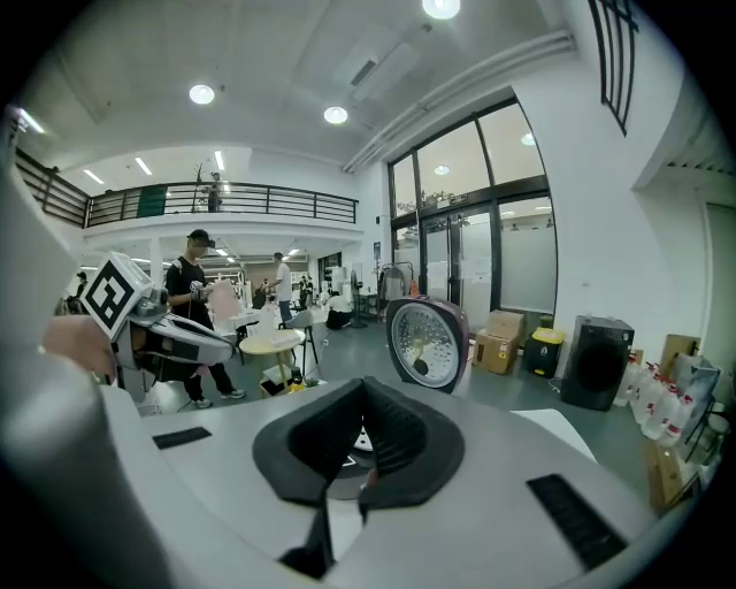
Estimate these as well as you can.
Prompt: Camera distance of the spot at (375,262), in m?
Response: 4.58 metres

Prompt: Depth of the spot at (313,270) from the viewer, in m?
Response: 6.73 metres

Prompt: Give me the depth of the spot at (296,145). Answer in m.
Response: 3.64 metres

Prompt: Checking: how far is the spot at (313,270) from the spot at (375,262), in m?
Response: 3.18 metres

Prompt: distance from camera to the spot at (426,266), in m?
Response: 3.67 metres

Prompt: Of the two, the spot at (240,174) and the spot at (489,278), which is closest to the camera?
Response: the spot at (489,278)

Prompt: Tell me how far it is between the spot at (426,266) and the spot at (240,174). Answer in m.
Response: 4.94 metres

